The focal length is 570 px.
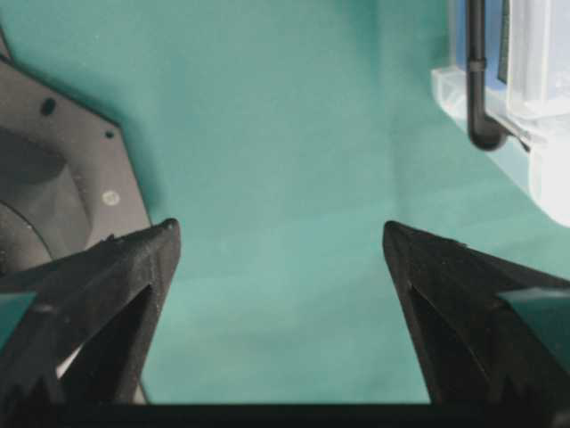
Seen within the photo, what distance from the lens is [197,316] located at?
45.8cm

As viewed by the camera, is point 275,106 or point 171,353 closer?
point 275,106

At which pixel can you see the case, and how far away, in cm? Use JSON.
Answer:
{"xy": [533, 80], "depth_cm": 23.1}

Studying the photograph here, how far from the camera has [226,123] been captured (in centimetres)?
38.3

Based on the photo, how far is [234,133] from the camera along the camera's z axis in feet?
1.269

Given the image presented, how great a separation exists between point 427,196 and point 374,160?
5.4 cm

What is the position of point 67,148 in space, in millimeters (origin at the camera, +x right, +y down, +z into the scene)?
(-139, -41, 377)

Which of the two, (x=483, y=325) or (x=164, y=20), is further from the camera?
(x=164, y=20)

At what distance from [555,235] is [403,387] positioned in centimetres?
19.0

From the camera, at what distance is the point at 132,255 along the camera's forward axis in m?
0.129

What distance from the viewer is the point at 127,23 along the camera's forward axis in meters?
0.347

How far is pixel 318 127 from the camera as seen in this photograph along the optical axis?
39.1 centimetres

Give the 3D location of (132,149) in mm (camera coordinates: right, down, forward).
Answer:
(-98, -41, 384)

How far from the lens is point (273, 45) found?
36.1 centimetres

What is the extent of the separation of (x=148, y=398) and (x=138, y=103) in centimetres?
26.5

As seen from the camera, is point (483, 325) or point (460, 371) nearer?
point (483, 325)

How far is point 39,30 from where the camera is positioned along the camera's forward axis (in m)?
0.343
